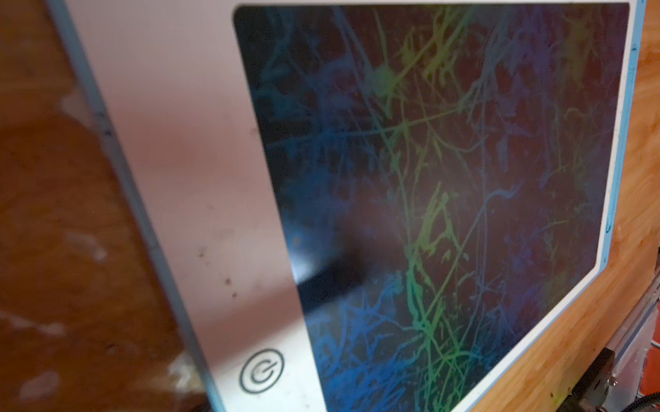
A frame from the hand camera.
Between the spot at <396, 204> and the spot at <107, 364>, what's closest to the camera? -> the spot at <107, 364>
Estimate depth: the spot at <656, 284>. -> 403 mm
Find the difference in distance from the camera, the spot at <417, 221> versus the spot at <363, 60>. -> 24 mm
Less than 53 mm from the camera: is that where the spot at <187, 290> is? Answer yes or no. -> no
